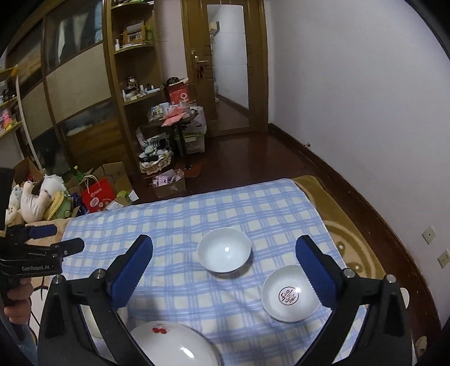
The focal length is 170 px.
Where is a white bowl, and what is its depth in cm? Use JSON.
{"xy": [224, 249], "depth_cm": 38.8}
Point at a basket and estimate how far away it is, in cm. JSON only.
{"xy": [158, 167], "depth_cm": 129.8}
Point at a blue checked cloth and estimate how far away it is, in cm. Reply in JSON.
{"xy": [175, 288], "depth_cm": 31.9}
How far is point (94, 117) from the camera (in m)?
1.099
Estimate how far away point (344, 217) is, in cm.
43.8
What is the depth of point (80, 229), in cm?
45.5
